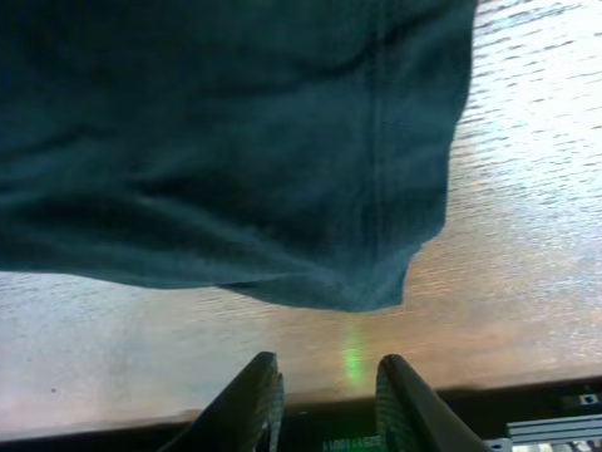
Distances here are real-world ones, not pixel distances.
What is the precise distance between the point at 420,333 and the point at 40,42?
187 mm

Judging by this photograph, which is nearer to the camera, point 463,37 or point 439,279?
point 463,37

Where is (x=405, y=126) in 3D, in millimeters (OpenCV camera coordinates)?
(30, -28, 112)

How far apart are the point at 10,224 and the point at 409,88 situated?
141 mm

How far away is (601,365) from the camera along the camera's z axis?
22.7 cm

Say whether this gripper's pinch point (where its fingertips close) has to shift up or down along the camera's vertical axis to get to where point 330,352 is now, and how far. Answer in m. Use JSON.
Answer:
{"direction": "down", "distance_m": 0.034}

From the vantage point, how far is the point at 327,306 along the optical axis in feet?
0.599

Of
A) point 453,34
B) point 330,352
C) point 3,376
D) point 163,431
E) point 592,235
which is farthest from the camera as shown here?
point 163,431

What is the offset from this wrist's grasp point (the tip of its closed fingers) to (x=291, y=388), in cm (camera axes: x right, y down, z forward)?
(-1.2, 6.9, 16.5)

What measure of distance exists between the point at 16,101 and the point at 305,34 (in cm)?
7.9

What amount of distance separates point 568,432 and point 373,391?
0.129 m

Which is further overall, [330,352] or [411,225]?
[330,352]

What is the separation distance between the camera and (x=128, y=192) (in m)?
0.135

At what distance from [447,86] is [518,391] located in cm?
23.7

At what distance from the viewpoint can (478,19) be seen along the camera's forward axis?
91 millimetres

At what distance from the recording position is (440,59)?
0.320 ft

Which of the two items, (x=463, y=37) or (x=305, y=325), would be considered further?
(x=305, y=325)

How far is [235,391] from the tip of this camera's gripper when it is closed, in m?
0.029

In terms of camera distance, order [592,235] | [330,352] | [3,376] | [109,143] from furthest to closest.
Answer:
[3,376] → [330,352] → [592,235] → [109,143]

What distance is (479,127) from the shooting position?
0.366 feet

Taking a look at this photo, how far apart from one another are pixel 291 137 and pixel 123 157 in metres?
0.051

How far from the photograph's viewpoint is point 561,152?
0.116 metres

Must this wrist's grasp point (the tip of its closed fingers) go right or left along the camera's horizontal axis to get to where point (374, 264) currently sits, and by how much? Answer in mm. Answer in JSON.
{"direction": "right", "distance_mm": 21}

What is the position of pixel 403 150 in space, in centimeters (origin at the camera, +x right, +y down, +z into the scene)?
(3.0, -2.2, 11.8)

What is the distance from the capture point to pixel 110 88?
10.8 cm

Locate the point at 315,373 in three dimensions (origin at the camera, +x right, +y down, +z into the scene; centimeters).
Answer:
(0.9, 8.8, 24.2)

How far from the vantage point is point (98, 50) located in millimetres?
101
